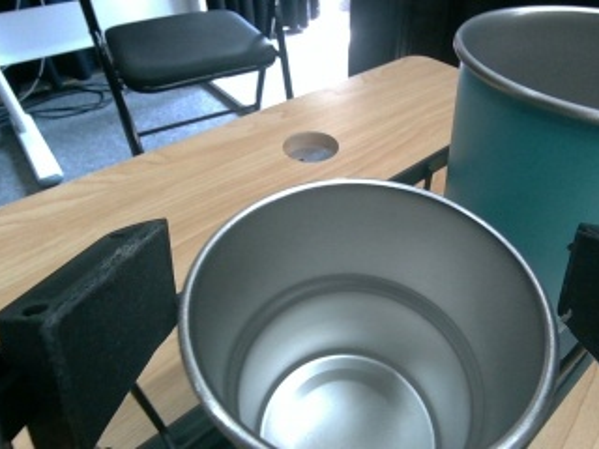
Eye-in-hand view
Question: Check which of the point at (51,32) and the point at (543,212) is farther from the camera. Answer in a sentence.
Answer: From the camera's viewpoint, the farther of the point at (51,32) and the point at (543,212) is the point at (51,32).

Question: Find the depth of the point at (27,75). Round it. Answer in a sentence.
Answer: In camera coordinates, the point at (27,75) has a depth of 170 cm.

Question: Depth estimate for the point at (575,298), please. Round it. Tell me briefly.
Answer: The camera depth at the point at (575,298) is 8 cm.

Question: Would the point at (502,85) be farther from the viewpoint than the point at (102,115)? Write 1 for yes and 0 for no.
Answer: 0

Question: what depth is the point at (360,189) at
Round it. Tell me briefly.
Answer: The camera depth at the point at (360,189) is 12 cm.

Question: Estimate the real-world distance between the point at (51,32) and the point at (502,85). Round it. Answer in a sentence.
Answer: The real-world distance between the point at (51,32) and the point at (502,85) is approximately 173 cm.

